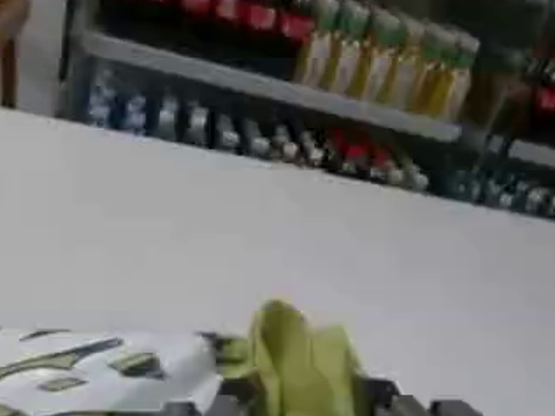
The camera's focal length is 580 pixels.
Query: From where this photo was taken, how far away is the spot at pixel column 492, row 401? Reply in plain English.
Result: About 0.34 meters from the camera.
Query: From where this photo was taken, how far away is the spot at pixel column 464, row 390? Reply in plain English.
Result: About 0.34 meters from the camera.
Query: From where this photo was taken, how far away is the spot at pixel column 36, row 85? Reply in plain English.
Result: About 1.73 meters from the camera.
